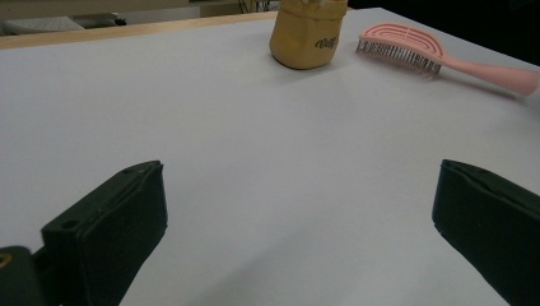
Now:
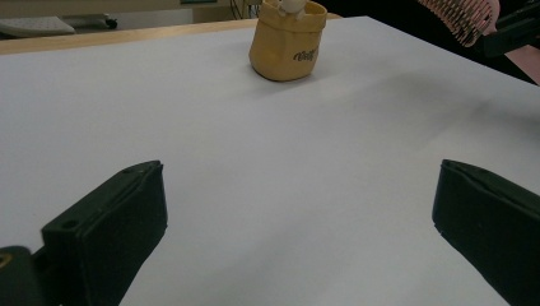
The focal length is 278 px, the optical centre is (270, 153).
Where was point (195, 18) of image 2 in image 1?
[203, 14]
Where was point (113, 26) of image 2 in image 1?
[122, 25]
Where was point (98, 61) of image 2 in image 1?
[121, 52]
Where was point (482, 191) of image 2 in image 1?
on the gripper
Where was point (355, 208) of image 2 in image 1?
[387, 190]
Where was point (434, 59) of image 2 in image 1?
[452, 48]
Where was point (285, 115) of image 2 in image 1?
[309, 102]
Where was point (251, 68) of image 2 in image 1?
[271, 57]
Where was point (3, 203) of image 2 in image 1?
[45, 184]
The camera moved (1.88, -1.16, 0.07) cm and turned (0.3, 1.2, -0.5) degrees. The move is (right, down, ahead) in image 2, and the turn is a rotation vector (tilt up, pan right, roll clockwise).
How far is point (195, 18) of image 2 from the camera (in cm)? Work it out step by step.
Same point in image 1: (203, 14)
Lens distortion: small
With the camera's turn undone = (203, 14) rotated by (-0.3, -1.2, 0.5) degrees = (198, 14)
Shift in y = 14 − 18 = -4 px, too small to triangulate
Estimated depth ≈ 202.5 cm
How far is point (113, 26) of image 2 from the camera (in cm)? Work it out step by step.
Same point in image 1: (122, 25)
Lens distortion: small
With the camera's turn undone = (122, 25) rotated by (-0.3, -1.2, 0.5) degrees = (116, 24)
Shift in x = 116 − 113 = 3 px, too small to triangulate
Estimated depth ≈ 182.7 cm
